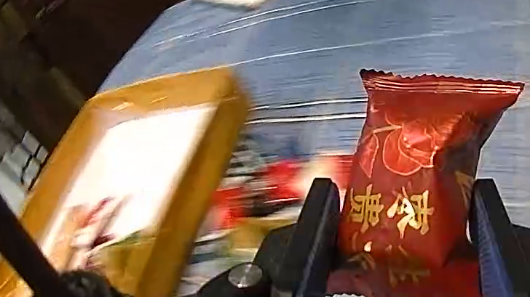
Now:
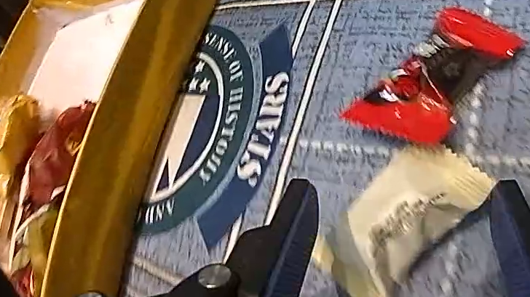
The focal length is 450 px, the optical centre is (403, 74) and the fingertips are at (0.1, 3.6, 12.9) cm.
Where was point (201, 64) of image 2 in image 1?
[235, 164]
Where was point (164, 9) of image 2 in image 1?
[215, 122]
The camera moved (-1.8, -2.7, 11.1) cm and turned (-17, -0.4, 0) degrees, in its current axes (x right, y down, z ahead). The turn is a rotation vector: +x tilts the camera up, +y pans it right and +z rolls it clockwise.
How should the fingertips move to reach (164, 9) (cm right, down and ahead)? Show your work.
Match in image 1: (215, 122)
Lens distortion: too large to triangulate
Depth ≈ 19.9 cm
Right of the camera ≈ -11.8 cm
Down from the camera ≈ -3.2 cm
Offset = (right, down, depth) − fingertips = (-11.8, -3.2, 19.9) − (0.1, 3.6, 12.9) = (-11.9, -6.8, 7.0) cm
Between the fingers? no
